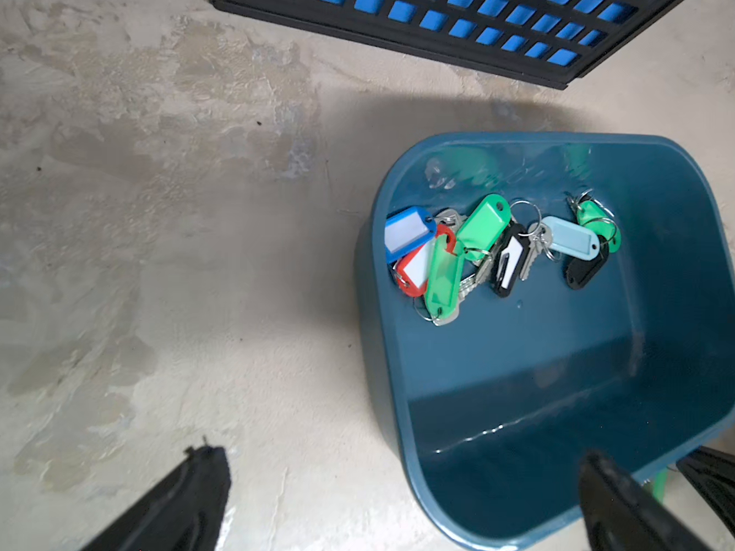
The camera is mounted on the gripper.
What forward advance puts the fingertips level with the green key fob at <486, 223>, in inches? 6.0
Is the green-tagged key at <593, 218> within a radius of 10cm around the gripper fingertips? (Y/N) N
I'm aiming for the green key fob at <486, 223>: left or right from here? right
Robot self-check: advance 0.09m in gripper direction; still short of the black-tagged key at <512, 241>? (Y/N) Y
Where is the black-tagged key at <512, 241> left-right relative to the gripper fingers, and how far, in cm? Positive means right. +7.1
